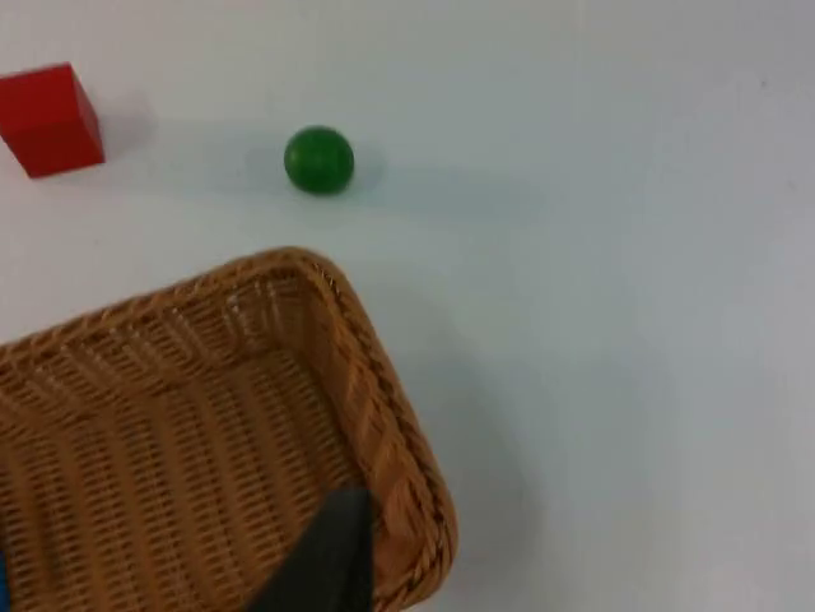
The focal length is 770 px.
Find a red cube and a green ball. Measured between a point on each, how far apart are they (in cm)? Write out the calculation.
Red cube: pixel (49, 124), depth ≈ 48.2 cm
Green ball: pixel (318, 158), depth ≈ 48.7 cm
Gap across the image ≈ 16.6 cm
Depth gap = 48.7 - 48.2 = 0.5 cm
Total distance = √(gap across the image² + depth gap²) = √(16.6² + 0.5²) = 16.6 cm
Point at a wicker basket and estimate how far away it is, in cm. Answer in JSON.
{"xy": [182, 423], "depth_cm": 42.6}
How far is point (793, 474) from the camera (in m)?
0.424
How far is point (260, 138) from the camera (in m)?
0.539
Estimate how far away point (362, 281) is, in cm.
48.3
